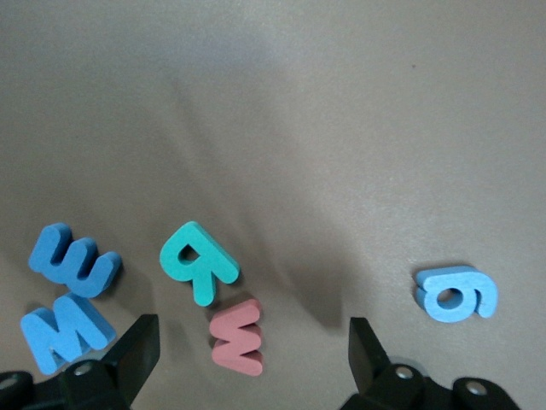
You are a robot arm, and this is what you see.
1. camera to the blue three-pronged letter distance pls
Around 15.2cm.
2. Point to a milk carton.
I can't find the milk carton in this picture.
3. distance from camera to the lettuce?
I can't find the lettuce in this picture.
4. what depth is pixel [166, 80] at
About 14.6cm from the camera.
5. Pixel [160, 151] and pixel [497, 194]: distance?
That's roughly 15.4cm.
